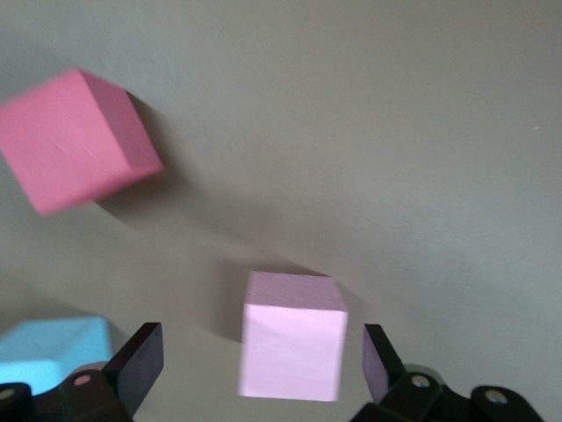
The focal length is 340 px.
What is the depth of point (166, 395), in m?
0.27
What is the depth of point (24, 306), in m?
0.26
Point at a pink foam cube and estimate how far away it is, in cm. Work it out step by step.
Location: (75, 142)
Opposite edges: (13, 170), (134, 110)
Size in the image = sqrt((134 - 13)**2 + (170 - 110)**2) = 135 px
Physical size ~ 7.8 cm
Distance from the camera = focal length * physical size / size in the image = 340 * 7.8 / 135 = 19.6 cm
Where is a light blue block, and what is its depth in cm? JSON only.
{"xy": [41, 351], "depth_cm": 21.6}
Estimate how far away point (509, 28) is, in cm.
23.4
